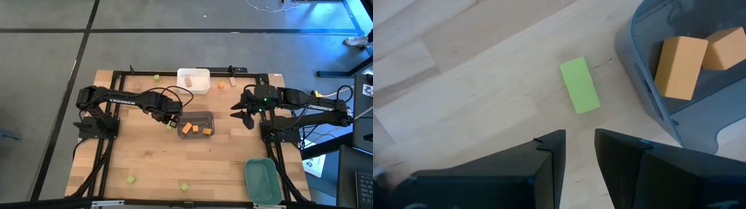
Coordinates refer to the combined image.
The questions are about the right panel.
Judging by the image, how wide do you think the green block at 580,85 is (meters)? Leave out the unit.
0.029

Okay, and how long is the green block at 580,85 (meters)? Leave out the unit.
0.061

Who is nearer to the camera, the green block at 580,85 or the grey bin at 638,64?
grey bin

